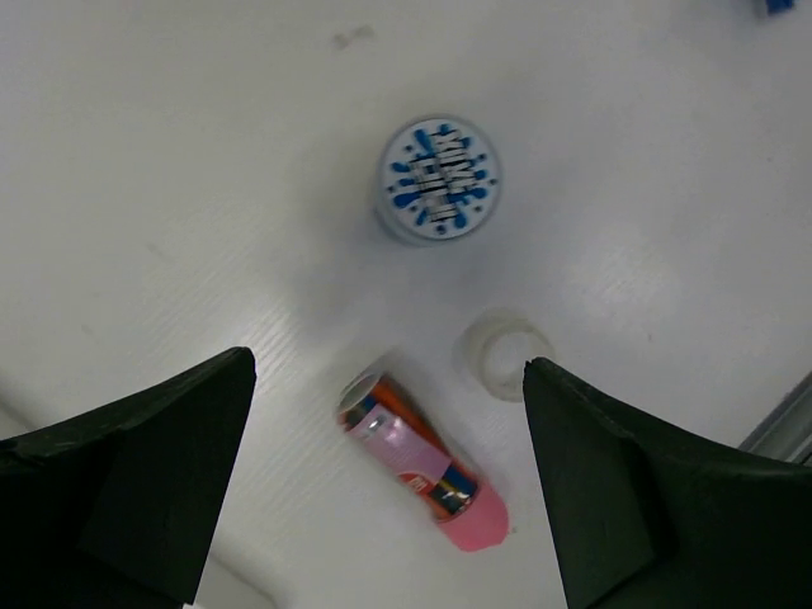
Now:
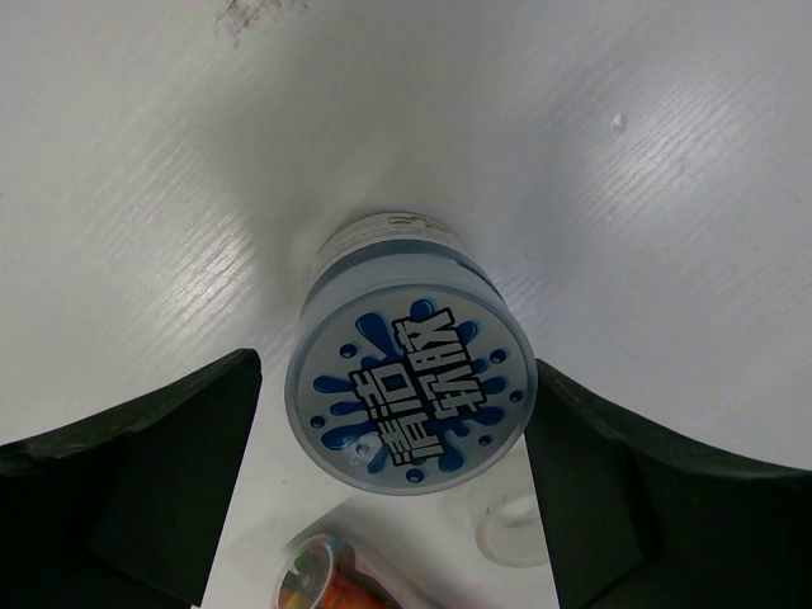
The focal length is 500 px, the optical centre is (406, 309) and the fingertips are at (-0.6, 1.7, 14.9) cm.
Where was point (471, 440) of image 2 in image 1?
[470, 208]
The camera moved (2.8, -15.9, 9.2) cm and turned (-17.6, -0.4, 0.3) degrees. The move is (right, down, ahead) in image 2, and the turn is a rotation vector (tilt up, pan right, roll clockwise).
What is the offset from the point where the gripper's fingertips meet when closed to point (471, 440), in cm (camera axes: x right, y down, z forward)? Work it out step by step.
In image 1: (470, 208)
Lens distortion: small
With the camera's turn undone = (470, 208) rotated by (17.6, 0.4, -0.3) degrees = (481, 31)
Parallax in y = 31 - 440 = -409 px
Pixels from centre = 31 - 309 = -278 px
Depth = (focal length · move down - pixels from centre · move ahead) / parallax = (500 · (-15.9) - (-278) · 9.2) / (-409) = (-7950 - (-2557.6)) / (-409) = -5392.4 / (-409) = 13.2 cm
Right of the camera = (x - centre x) · depth / focal length = (471 - 406) · 13.2 / 500 = 1.7 cm
Down from the camera = (y - centre y) · depth / focal length = (440 - 309) · 13.2 / 500 = 3.5 cm
From the fingertips = (right, down, depth) - fingertips = (1.7, 3.5, 13.2) - (-0.6, 1.7, 14.9) = (2.3, 1.8, -1.7) cm
Between the fingers? maybe
